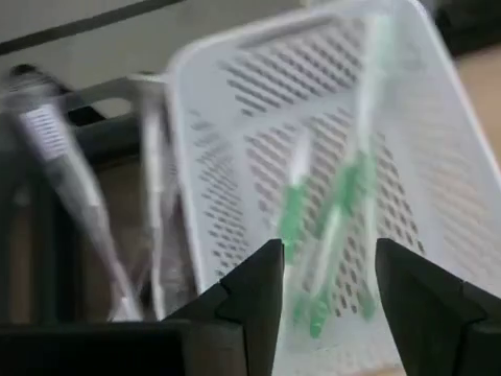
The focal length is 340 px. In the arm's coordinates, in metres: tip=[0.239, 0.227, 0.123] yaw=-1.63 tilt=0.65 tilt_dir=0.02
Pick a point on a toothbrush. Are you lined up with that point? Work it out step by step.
Toothbrush: at (29, 99)
Going straight down, the gripper lands at: (323, 272)
Gap right in the image ≈ -0.167 m
Gap up in the image ≈ 0.093 m
Image right, in the arm's axes = (cos(yaw), sin(yaw)) = (cos(-1.63), sin(-1.63)) = (-0.059, -0.998)
Image up, in the arm's axes = (-sin(yaw), cos(yaw)) = (0.998, -0.059)
Move = gap right * image right + gap up * image up = -0.167 * (-0.059, -0.998) + 0.093 * (0.998, -0.059) = (0.103, 0.161) m
New position = tip + move = (0.239, 0.227) + (0.103, 0.161) = (0.342, 0.388) m
Distance to move = sqrt(0.103^2 + 0.161^2) = 0.191 m
Lined up (within 0.02 m)? 0.191 >= 0.02, so no
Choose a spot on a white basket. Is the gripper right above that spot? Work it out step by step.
White basket: at (262, 78)
Going straight down, the gripper lands at: (323, 272)
Gap right in the image ≈ -0.039 m
Gap up in the image ≈ 0.126 m
Image right, in the arm's axes = (cos(yaw), sin(yaw)) = (cos(-1.63), sin(-1.63)) = (-0.059, -0.998)
Image up, in the arm's axes = (-sin(yaw), cos(yaw)) = (0.998, -0.059)
Move = gap right * image right + gap up * image up = -0.039 * (-0.059, -0.998) + 0.126 * (0.998, -0.059) = (0.128, 0.031) m
New position = tip + move = (0.239, 0.227) + (0.128, 0.031) = (0.367, 0.258) m
Distance to move = sqrt(0.128^2 + 0.031^2) = 0.132 m
Lined up (within 0.02 m)? 0.132 >= 0.02, so no
